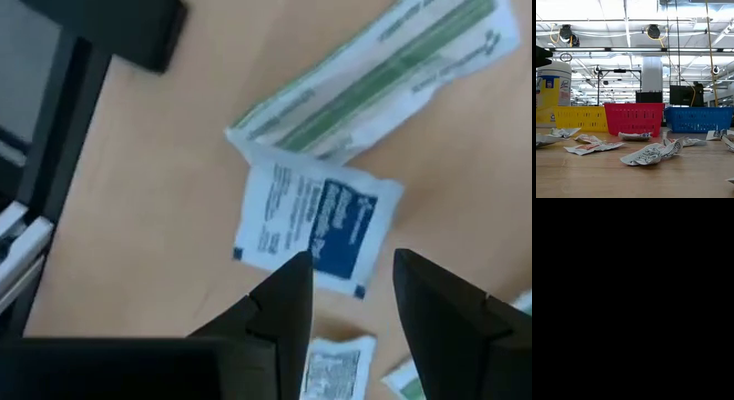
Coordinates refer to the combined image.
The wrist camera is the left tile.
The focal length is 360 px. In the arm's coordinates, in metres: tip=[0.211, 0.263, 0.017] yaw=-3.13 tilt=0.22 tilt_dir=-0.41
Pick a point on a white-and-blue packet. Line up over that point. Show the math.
White-and-blue packet: at (316, 217)
Where the gripper would land: (358, 242)
Offset right in the picture ≈ -0.015 m
Offset up in the picture ≈ 0.009 m
Picture right, in the arm's axes = (cos(yaw), sin(yaw)) = (cos(-3.13), sin(-3.13)) = (-1.000, -0.012)
Picture up, in the arm's axes = (-sin(yaw), cos(yaw)) = (0.012, -1.000)
Move = offset right · picture right + offset up · picture up = -0.015 · (-1.000, -0.012) + 0.009 · (0.012, -1.000) = (0.015, -0.009) m
Target = tip + move = (0.211, 0.263) + (0.015, -0.009) = (0.226, 0.254) m
Distance to move = √(0.015² + (-0.009)²) = 0.017 m
Already lined up (within 0.02 m)? 0.017 < 0.02, so yes
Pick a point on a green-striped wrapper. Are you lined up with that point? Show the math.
Green-striped wrapper: at (377, 71)
Where the gripper would land: (358, 242)
Offset right in the picture ≈ 0.005 m
Offset up in the picture ≈ 0.057 m
Picture right, in the arm's axes = (cos(yaw), sin(yaw)) = (cos(-3.13), sin(-3.13)) = (-1.000, -0.012)
Picture up, in the arm's axes = (-sin(yaw), cos(yaw)) = (0.012, -1.000)
Move = offset right · picture right + offset up · picture up = 0.005 · (-1.000, -0.012) + 0.057 · (0.012, -1.000) = (-0.004, -0.057) m
Target = tip + move = (0.211, 0.263) + (-0.004, -0.057) = (0.207, 0.206) m
Distance to move = √((-0.004)² + (-0.057)²) = 0.057 m
Lined up (within 0.02 m)? 0.057 ≥ 0.02, so no
